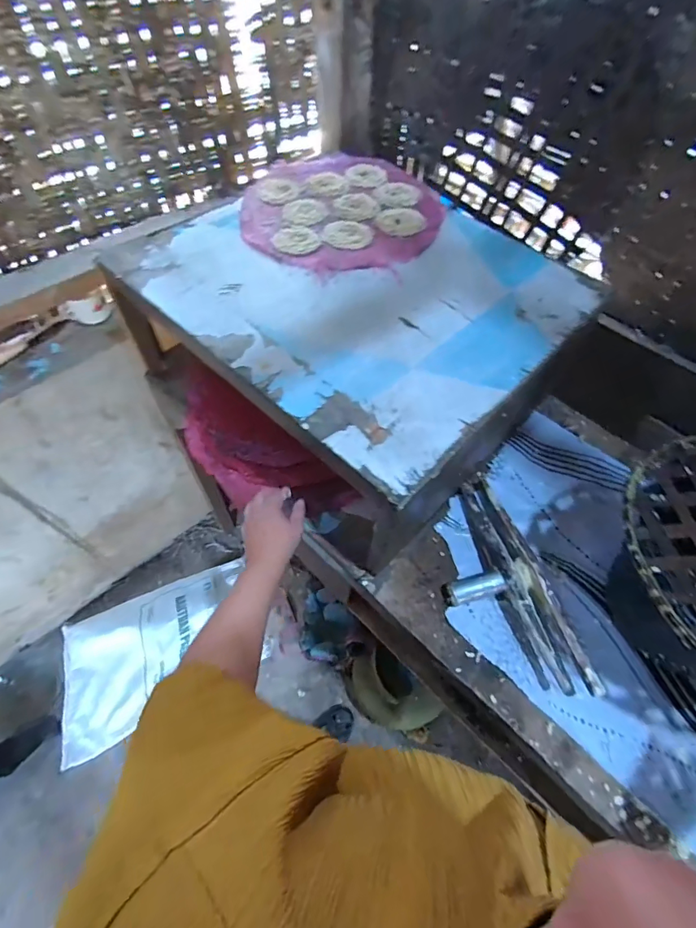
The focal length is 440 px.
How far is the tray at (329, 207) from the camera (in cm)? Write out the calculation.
Endpoints: (240, 229), (444, 209)
Actual size ≈ 36.0 cm
Size in pixels = sqrt((444 - 240)^2 + (229 - 209)^2) = 205 px
Depth = focal length * actual size / size in pixels = 440 * 36.0 / 205 = 77.3 cm
